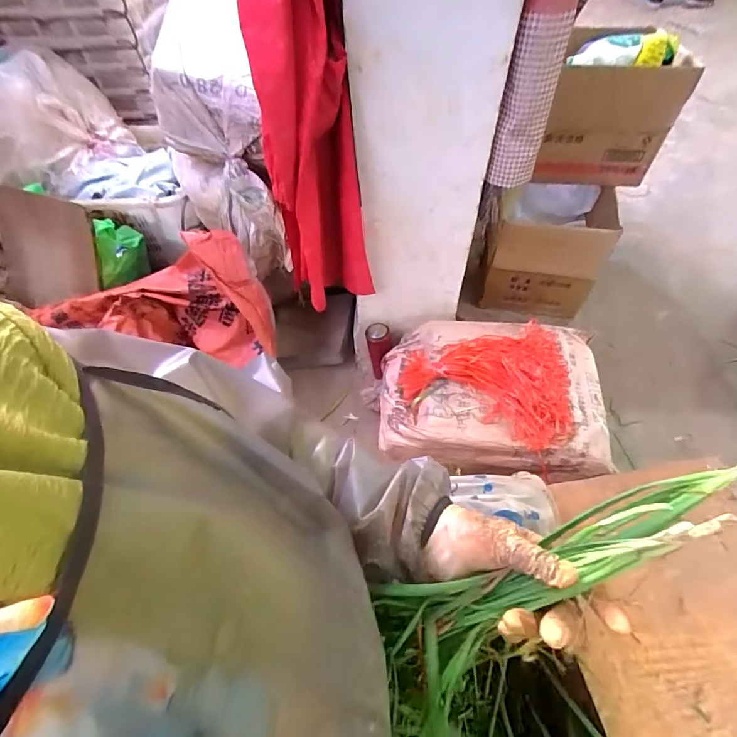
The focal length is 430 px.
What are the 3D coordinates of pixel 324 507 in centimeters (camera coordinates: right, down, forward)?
(-3.3, 10.3, 31.6)

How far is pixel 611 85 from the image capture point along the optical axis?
41.55 inches

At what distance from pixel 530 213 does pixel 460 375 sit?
0.834 m

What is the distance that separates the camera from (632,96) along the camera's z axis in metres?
1.067

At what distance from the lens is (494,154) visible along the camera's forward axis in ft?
2.628

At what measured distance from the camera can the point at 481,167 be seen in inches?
32.28

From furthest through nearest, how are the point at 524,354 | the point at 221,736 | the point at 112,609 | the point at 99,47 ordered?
the point at 99,47 > the point at 524,354 > the point at 221,736 > the point at 112,609

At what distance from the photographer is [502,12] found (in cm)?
62.4

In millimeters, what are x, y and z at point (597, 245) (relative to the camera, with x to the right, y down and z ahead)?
(610, -326, 1138)

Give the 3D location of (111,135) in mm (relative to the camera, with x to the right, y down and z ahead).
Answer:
(-782, -708, 1302)

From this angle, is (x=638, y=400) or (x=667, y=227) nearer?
(x=638, y=400)

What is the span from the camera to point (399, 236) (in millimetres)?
952

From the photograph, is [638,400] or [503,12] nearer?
[503,12]

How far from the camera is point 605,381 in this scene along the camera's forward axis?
124.1cm

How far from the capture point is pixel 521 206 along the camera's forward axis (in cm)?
148.8

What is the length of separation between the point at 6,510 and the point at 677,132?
2.982 metres

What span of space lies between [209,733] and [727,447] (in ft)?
4.525

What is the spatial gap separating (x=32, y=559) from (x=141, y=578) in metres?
0.048

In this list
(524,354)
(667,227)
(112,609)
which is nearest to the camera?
(112,609)

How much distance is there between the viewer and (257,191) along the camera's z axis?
0.960 meters

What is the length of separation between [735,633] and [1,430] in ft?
2.695

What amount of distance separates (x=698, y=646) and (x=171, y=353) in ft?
2.411

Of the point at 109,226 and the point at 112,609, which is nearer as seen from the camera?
the point at 112,609
